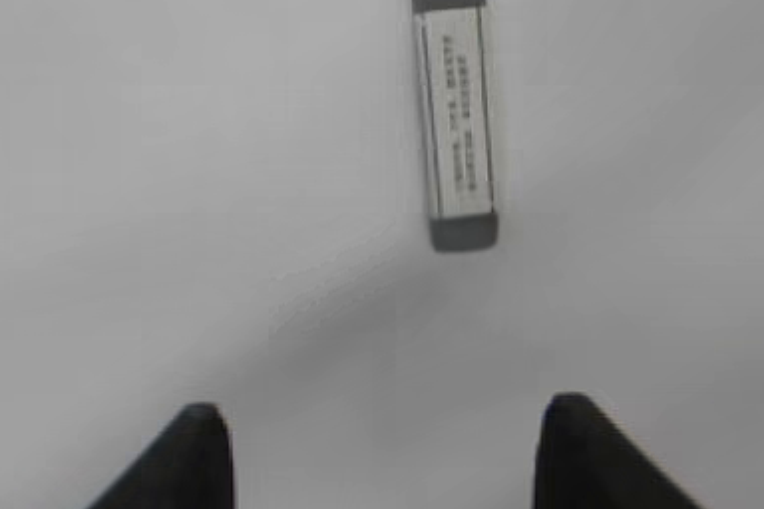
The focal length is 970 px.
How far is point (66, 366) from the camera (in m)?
0.225
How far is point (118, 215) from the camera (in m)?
0.215
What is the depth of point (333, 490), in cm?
23.5
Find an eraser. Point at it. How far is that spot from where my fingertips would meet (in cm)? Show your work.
Where the fingertips would meet: at (391, 475), depth ≈ 12.1 cm
Eraser: at (456, 102), depth ≈ 20.5 cm
Ahead = object depth - fingertip depth = 20.5 - 12.1 = 8.4 cm
Right of the fingertips ≈ 1.3 cm
Down from the fingertips ≈ -6.1 cm
Total distance = sqrt(ahead^2 + right^2 + down^2) = sqrt(8.4^2 + 1.3^2 + (-6.1)^2) = 10.5 cm
